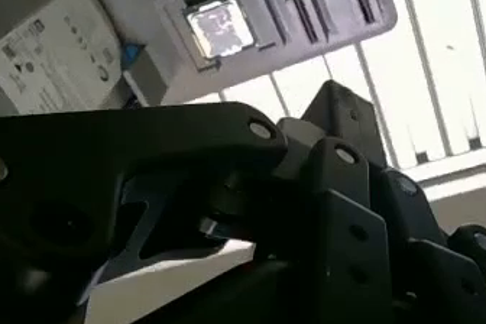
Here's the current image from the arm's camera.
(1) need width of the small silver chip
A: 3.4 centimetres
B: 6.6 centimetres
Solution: A
